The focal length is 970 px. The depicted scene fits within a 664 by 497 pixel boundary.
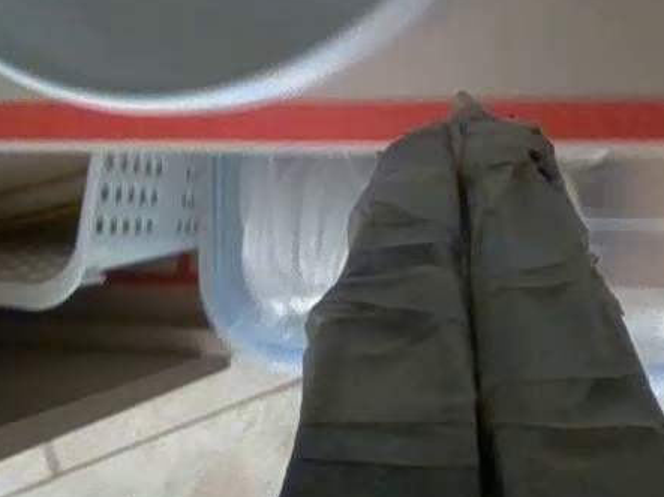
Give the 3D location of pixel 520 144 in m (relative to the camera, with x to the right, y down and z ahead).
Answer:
(0.024, -0.013, 0.122)

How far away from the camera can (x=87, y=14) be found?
17.7cm

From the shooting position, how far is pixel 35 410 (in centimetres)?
44.2

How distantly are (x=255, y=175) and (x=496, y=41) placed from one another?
23.3 centimetres

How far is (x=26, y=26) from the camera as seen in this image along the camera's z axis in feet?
0.560

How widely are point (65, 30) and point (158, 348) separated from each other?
48.5cm

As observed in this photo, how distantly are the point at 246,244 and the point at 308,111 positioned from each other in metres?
0.215

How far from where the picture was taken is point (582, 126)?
0.201m

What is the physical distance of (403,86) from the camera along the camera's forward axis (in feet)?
0.693

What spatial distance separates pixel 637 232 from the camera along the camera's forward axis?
397 millimetres

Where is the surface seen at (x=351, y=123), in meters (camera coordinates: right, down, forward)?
(0.005, -0.028, 0.214)

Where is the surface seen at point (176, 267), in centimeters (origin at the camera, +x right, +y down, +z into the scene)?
(-10.5, 1.2, 66.6)

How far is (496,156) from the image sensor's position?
0.121m

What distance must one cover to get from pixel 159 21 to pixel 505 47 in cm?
7.5

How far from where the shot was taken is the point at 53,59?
16.7 cm

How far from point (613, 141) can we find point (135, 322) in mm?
503

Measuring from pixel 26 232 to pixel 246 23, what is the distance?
43.3cm

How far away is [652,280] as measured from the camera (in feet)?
1.278
